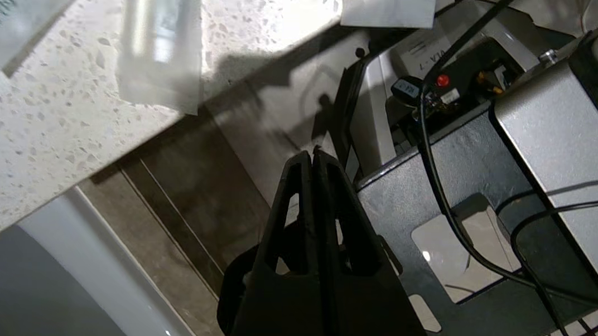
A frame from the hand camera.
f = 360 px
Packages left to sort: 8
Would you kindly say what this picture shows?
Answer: It shows a black gripper pointing down toward a tiled floor, between a speckled white surface and some dark equipment with cables.
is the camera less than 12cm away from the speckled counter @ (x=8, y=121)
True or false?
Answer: False
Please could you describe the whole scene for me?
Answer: A speckled white surface with some clear plastic packaging on it fills the upper left, and a brownish tiled floor lies below it. On the right is dark and silvery equipment with black cables and a small red part. A black gripper reaches in from the bottom edge.
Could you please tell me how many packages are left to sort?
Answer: 8 packages
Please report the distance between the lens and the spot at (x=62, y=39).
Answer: About 17.2cm
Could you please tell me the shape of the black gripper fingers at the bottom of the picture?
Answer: They are long and tapered, narrowing toward their tips, with cut-out openings in them.
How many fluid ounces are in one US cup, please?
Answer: 8 US fluid ounces
